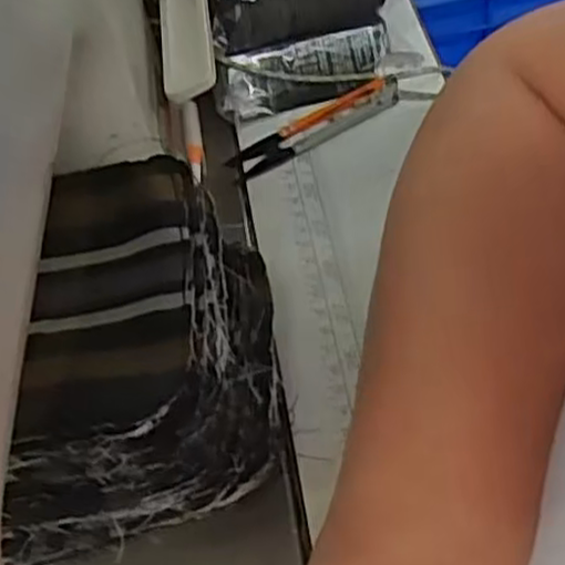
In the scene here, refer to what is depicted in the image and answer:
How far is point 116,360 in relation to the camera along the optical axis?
275 millimetres

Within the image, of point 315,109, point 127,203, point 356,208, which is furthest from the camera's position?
point 315,109

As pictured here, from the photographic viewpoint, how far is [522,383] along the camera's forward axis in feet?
0.893

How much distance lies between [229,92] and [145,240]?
15.4 centimetres

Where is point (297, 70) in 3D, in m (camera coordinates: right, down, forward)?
(0.008, -0.112, 0.433)

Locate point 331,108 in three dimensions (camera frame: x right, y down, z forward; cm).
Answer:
(2.6, -9.2, 43.4)

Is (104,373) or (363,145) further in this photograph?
(363,145)

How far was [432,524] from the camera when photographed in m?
0.244

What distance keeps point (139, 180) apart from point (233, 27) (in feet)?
0.428

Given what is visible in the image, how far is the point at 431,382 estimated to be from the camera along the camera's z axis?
0.271 metres

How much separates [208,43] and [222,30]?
3.8cm

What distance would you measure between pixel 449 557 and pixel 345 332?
0.137 meters

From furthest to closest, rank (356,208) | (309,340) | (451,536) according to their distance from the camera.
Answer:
1. (356,208)
2. (309,340)
3. (451,536)

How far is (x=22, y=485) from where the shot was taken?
0.262m

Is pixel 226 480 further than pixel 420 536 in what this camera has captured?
Yes

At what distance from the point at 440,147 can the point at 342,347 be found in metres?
0.098

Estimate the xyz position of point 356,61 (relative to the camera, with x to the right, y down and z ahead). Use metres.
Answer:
(0.039, -0.118, 0.436)

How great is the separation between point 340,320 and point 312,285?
2.3cm

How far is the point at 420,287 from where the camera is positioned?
11.60 inches

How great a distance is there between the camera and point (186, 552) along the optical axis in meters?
0.317

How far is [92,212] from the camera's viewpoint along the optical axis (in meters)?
0.314

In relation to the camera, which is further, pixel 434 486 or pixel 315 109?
pixel 315 109

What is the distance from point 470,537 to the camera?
24.3 cm
